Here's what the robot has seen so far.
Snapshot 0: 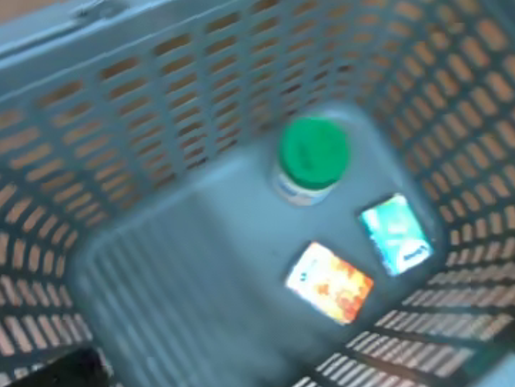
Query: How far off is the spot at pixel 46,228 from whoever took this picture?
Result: The spot at pixel 46,228 lies at roughly 39.9 cm from the camera.
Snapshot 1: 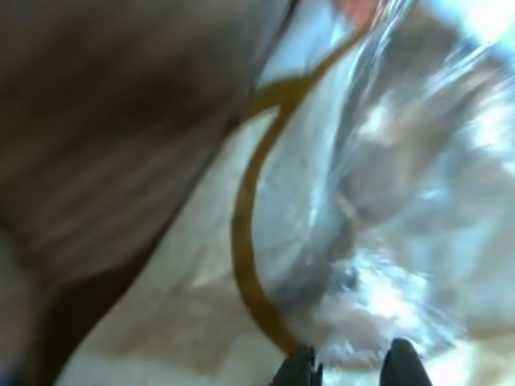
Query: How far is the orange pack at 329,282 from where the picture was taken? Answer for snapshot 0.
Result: The depth at the orange pack at 329,282 is 45.1 cm.
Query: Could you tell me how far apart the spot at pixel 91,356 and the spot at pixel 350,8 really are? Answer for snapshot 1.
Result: distance from the spot at pixel 91,356 to the spot at pixel 350,8 is roughly 12.0 cm
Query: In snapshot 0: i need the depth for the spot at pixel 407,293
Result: Seen from the camera, the spot at pixel 407,293 lies at a depth of 46.7 cm.
